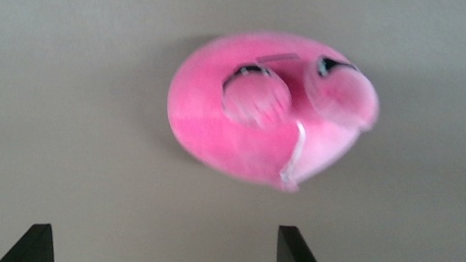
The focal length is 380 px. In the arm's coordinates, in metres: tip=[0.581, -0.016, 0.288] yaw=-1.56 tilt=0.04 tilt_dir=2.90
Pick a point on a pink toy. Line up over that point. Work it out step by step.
Pink toy: pixel (267, 106)
Spot straight below the gripper: (180, 141)
Gap right in the picture ≈ 0.065 m
Gap up in the picture ≈ 0.044 m
Picture right, in the arm's axes = (cos(yaw), sin(yaw)) = (cos(-1.56), sin(-1.56)) = (0.011, -1.000)
Picture up, in the arm's axes = (-sin(yaw), cos(yaw)) = (1.000, 0.011)
Move = gap right × picture right + gap up × picture up = 0.065 × (0.011, -1.000) + 0.044 × (1.000, 0.011) = (0.045, -0.065) m
Target = tip + move = (0.581, -0.016) + (0.045, -0.065) = (0.626, -0.081) m
Length of the move = √(0.045² + (-0.065)²) = 0.079 m
Lined up already (within 0.02 m)? 0.079 ≥ 0.02, so no
